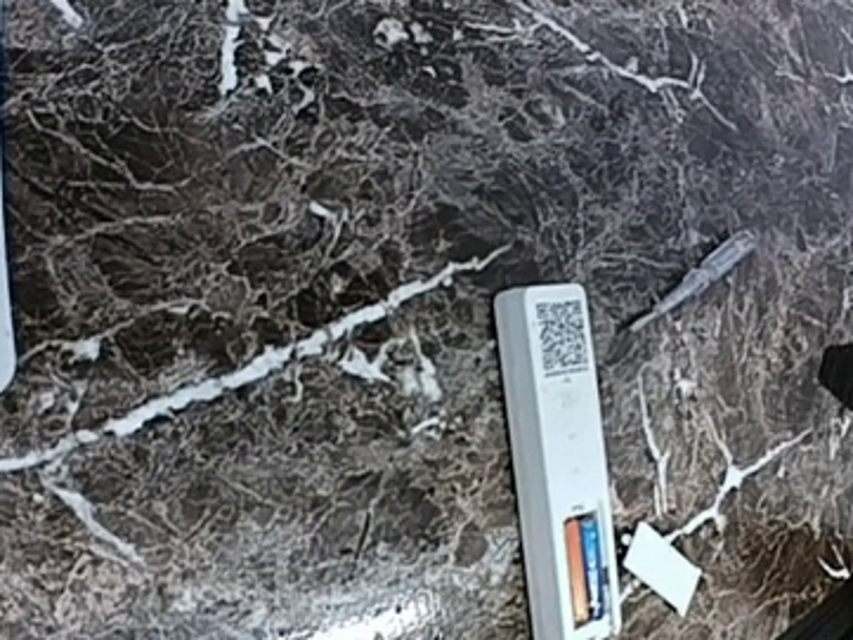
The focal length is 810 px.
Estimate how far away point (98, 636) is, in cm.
20.9
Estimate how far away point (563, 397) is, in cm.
31.0
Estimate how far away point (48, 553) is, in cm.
20.5
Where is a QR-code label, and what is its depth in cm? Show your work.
Location: (563, 320)
Edges: (559, 303), (568, 373)
Apparent size = sqrt((568 - 559)^2 + (373 - 303)^2) = 71 px
Actual size: about 2.8 cm
Depth = focal length * actual size / apparent size = 810 * 2.8 / 71 = 31.9 cm
